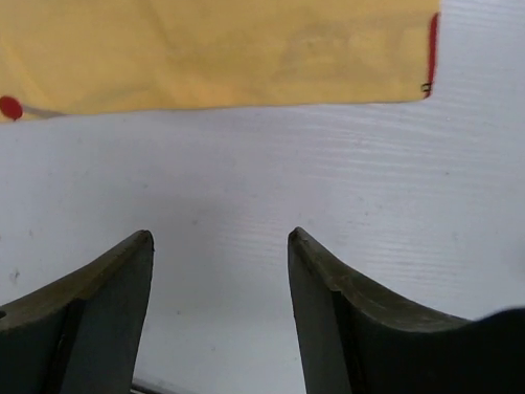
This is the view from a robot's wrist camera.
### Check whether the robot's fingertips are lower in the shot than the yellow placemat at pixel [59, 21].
yes

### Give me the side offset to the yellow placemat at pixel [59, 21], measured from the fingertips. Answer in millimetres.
84 mm to the left

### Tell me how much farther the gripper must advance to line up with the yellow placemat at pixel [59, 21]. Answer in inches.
4.7 in

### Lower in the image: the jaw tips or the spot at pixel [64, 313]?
the spot at pixel [64, 313]

